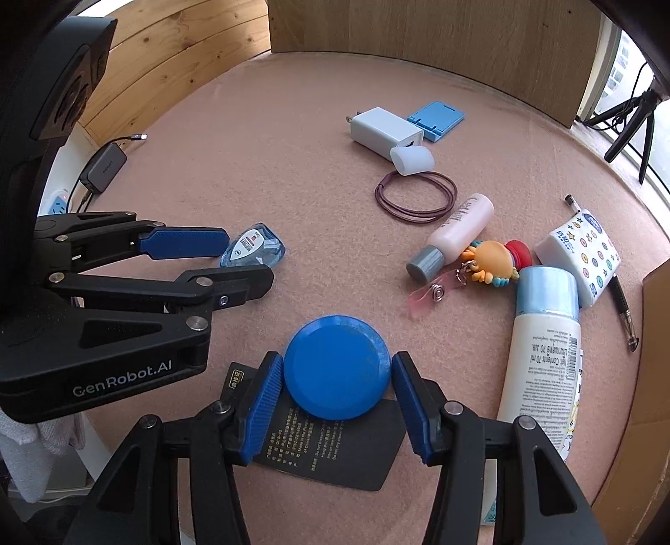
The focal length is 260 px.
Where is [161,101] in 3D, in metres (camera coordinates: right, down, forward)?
(-0.287, -0.310, 0.261)

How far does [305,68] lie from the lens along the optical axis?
10.86 inches

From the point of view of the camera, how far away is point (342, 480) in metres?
0.103

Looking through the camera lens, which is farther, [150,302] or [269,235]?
[269,235]

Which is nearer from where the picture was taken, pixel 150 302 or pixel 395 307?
pixel 150 302

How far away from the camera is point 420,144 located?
0.561 feet

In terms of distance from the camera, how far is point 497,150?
0.179 m

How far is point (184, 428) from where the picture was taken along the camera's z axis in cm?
6.6

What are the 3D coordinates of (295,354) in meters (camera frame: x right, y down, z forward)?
(-0.019, 0.029, 0.115)

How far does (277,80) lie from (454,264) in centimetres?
34.0

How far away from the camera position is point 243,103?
0.245m

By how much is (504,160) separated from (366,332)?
202mm

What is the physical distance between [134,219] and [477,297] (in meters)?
0.208

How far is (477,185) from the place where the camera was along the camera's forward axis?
16.3 centimetres

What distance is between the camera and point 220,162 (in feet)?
0.650

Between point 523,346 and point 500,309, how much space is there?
0.032 metres

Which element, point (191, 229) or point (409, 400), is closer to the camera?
point (409, 400)
